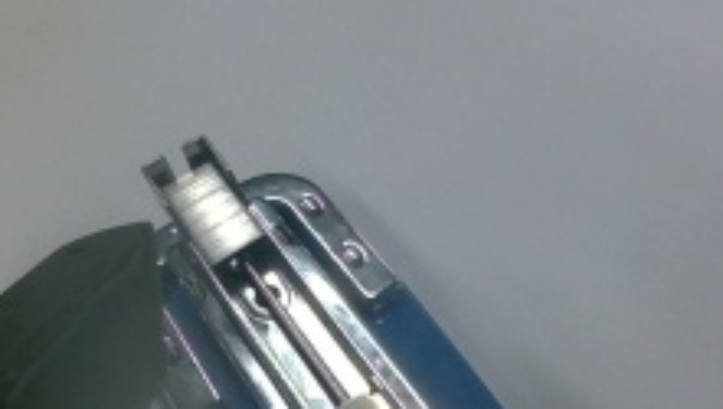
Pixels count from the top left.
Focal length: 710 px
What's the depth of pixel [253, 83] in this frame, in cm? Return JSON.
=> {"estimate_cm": 22}
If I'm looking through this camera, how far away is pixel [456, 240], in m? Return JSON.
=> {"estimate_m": 0.18}
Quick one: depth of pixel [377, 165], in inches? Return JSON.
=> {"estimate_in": 8}
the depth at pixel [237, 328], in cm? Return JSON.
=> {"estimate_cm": 14}
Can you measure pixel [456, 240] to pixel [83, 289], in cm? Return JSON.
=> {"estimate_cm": 11}
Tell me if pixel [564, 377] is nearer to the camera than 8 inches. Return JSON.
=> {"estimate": true}
